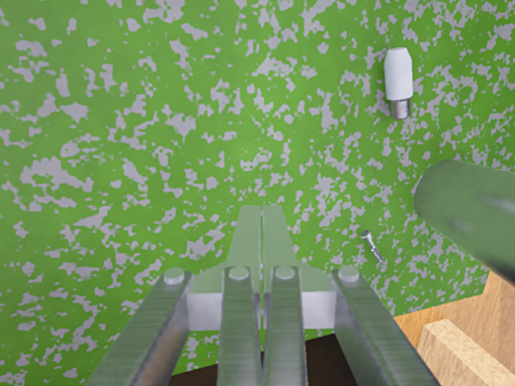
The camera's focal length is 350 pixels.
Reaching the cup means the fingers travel 13 cm right, 3 cm down and 5 cm forward.
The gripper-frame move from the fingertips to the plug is 8 cm right, 4 cm up and 9 cm forward.
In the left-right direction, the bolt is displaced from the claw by 7 cm right.
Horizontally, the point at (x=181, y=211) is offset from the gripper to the left.
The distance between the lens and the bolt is 24 cm.
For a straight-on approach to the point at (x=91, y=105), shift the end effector 8 cm left and 4 cm up.
